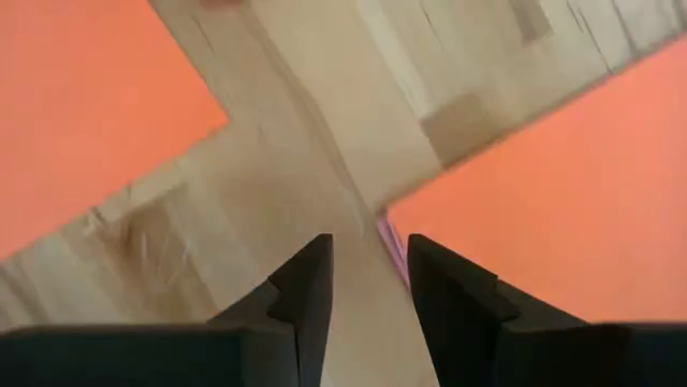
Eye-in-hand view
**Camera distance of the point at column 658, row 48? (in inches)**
about 7.2 inches

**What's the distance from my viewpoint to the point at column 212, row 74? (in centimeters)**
about 12.9 centimeters

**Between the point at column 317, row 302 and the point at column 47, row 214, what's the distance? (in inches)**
about 4.1 inches

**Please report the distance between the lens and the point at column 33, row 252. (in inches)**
about 4.5 inches

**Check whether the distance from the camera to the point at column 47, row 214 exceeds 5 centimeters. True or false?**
true

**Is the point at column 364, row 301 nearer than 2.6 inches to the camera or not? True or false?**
false

